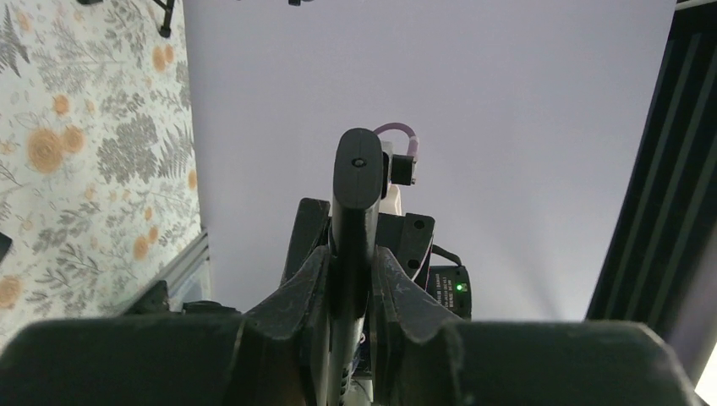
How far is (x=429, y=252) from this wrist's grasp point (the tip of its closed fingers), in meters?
0.109

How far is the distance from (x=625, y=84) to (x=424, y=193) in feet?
1.513

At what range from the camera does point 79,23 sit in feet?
1.348

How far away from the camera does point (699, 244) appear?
1.844 meters

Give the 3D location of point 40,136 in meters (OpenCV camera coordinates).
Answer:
(-0.324, -0.071, 0.364)

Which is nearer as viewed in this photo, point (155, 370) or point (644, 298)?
point (155, 370)

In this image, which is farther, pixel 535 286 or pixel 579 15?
pixel 535 286

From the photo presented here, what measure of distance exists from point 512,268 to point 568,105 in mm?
383

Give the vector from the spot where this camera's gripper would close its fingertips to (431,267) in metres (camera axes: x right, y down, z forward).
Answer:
(0.067, 0.037, 0.183)

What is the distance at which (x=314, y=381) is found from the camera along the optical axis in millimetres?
67

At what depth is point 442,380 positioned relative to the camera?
0.116 ft

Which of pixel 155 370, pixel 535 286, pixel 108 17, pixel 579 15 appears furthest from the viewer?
pixel 535 286

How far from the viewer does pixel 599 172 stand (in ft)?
2.591

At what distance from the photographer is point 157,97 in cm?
58.7

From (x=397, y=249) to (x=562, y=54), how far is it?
692mm

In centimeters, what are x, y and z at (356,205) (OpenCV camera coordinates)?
(-0.1, 0.0, 9.7)

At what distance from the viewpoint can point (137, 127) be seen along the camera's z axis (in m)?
0.533

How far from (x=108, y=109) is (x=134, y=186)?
0.381ft

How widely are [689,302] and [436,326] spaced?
2542 millimetres

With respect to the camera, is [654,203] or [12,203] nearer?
[12,203]

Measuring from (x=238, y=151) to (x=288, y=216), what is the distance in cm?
17.6

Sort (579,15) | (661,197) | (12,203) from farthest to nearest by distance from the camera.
(661,197), (579,15), (12,203)

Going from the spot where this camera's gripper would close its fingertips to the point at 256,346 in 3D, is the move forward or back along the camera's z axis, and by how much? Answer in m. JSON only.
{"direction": "back", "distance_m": 0.109}

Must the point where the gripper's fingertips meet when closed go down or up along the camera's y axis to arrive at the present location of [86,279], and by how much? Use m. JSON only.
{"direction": "down", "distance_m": 0.070}

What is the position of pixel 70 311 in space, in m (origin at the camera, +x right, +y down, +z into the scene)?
(-0.334, 0.121, 0.415)

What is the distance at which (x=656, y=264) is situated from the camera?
80.55 inches

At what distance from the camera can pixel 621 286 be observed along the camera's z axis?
224.6 cm
